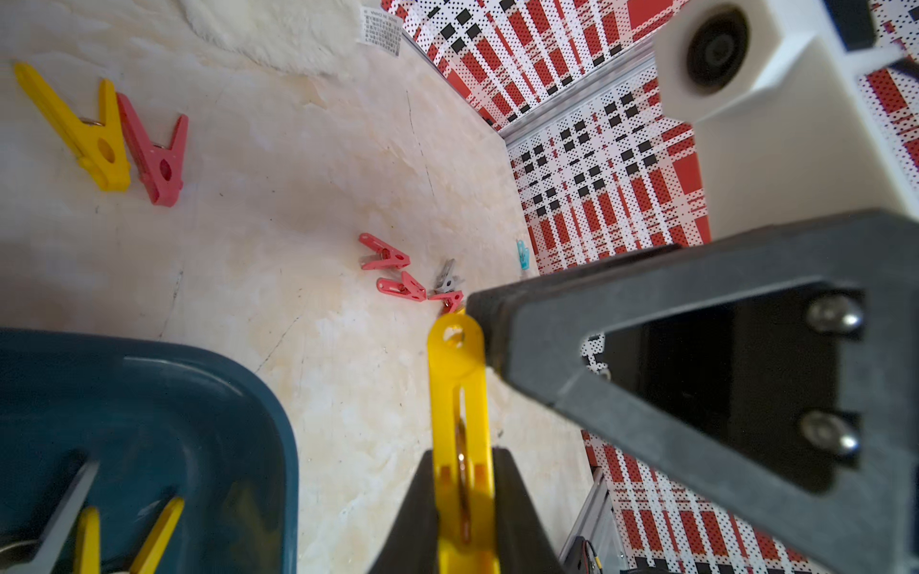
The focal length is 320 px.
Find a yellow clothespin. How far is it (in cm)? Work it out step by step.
Location: (464, 471)
Edges: (433, 446), (489, 443)
Apparent size = √((489 - 433)² + (446 - 443)²) = 56 px
Actual size ≈ 1.2 cm
Depth = focal length × actual size / apparent size = 320 × 1.2 / 56 = 6.9 cm
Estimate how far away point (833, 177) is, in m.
0.086
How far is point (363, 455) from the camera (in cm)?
23.1
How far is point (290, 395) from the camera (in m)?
0.202
